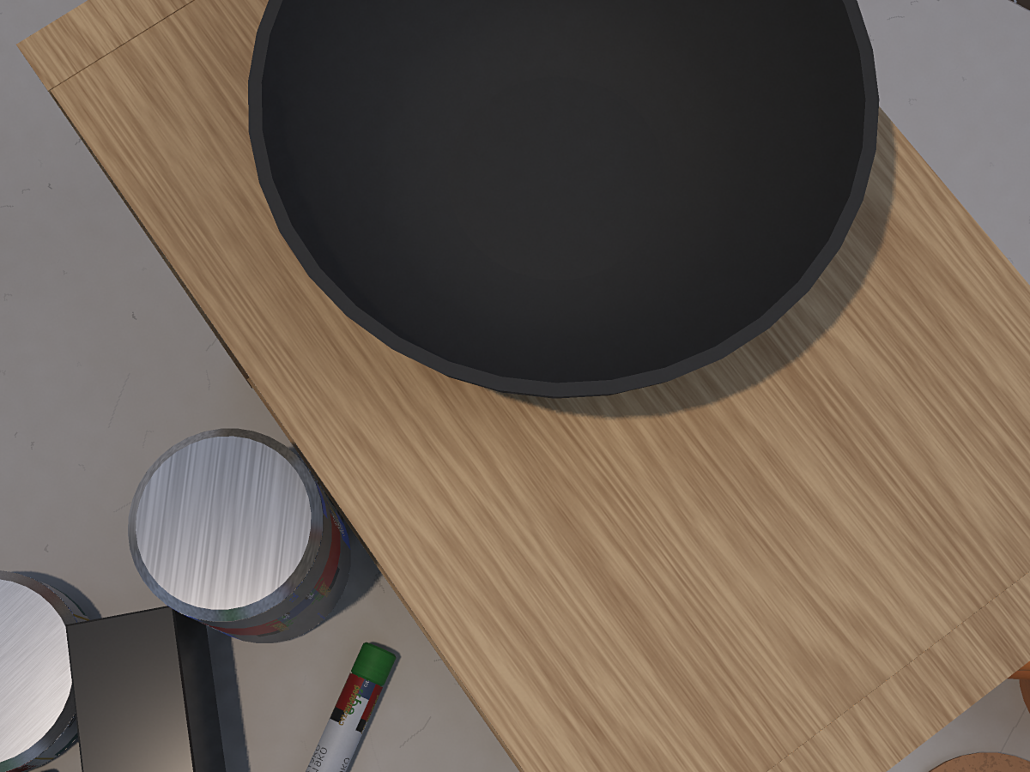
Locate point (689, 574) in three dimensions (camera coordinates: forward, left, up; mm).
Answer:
(358, -42, -45)

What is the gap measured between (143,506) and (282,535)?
54mm

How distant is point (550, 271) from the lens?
1.221ft

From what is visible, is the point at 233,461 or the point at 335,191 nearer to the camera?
the point at 335,191

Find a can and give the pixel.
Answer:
(239, 536)

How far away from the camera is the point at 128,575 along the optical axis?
671 mm

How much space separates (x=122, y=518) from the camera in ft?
2.221

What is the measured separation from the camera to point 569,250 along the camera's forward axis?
1.225ft

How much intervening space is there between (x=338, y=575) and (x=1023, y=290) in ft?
1.131

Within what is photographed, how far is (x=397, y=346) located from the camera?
0.316 metres

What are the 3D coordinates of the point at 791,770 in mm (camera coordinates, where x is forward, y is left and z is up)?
(346, -64, -89)

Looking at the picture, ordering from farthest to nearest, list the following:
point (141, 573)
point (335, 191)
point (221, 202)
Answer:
1. point (141, 573)
2. point (221, 202)
3. point (335, 191)

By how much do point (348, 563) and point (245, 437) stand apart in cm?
10.8

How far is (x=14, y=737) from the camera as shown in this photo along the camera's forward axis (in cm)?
61.9

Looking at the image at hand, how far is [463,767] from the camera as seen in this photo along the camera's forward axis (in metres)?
0.650

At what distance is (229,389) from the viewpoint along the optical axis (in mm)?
692

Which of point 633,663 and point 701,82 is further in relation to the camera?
point 701,82

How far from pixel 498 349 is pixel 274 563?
24.0cm
